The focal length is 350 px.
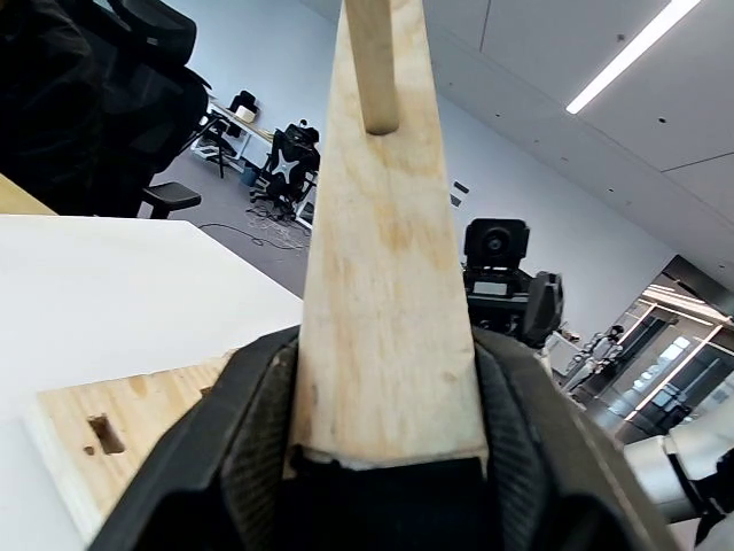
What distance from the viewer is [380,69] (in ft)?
0.301

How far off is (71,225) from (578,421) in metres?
0.632

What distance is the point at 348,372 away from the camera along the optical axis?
0.075 metres

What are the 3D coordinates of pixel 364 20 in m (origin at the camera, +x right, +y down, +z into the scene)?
(-0.004, -0.067, 0.082)

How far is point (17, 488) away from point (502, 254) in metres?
0.349

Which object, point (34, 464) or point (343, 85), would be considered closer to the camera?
point (343, 85)

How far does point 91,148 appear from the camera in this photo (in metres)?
0.824

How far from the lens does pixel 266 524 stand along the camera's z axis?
62 mm

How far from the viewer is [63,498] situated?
0.224 m

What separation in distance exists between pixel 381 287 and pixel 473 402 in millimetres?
33

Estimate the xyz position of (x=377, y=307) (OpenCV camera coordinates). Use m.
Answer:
(0.000, 0.001, 0.081)

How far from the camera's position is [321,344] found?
0.079 metres

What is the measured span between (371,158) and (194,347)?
398 mm

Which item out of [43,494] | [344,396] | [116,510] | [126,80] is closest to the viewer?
[116,510]

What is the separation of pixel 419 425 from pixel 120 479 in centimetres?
25.3

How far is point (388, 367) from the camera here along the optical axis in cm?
7.5

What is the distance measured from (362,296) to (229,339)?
1.433 ft

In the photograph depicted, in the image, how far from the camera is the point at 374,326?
7.9 centimetres

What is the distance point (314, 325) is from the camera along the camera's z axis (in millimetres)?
81

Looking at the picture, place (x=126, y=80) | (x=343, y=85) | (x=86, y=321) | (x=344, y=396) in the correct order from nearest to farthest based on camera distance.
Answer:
1. (x=344, y=396)
2. (x=343, y=85)
3. (x=86, y=321)
4. (x=126, y=80)

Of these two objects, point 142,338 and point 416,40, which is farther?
point 142,338

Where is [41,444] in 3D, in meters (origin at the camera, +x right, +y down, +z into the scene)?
(-0.234, 0.098, 0.238)

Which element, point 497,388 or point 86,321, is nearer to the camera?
point 497,388
